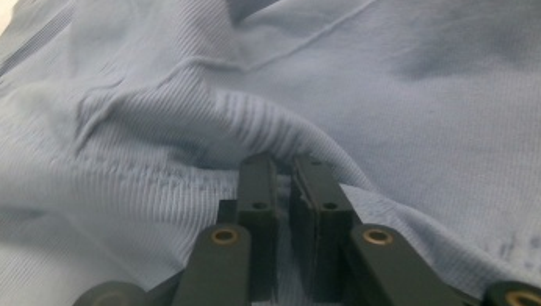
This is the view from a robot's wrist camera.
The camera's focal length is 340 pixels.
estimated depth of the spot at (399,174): 0.10m
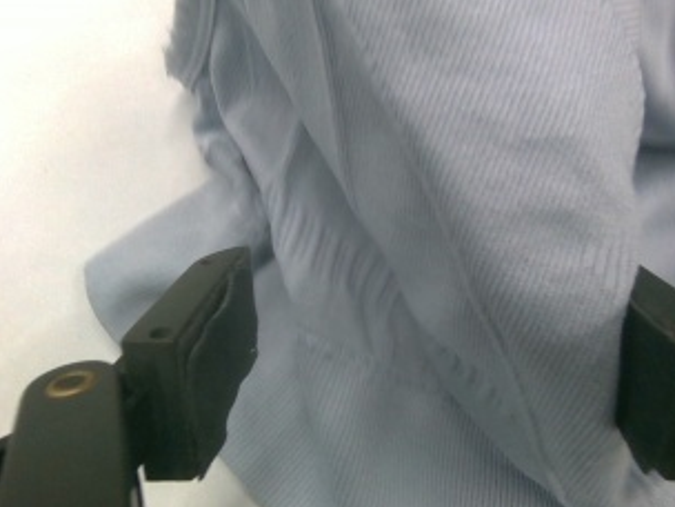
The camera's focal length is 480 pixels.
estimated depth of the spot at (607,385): 0.07m
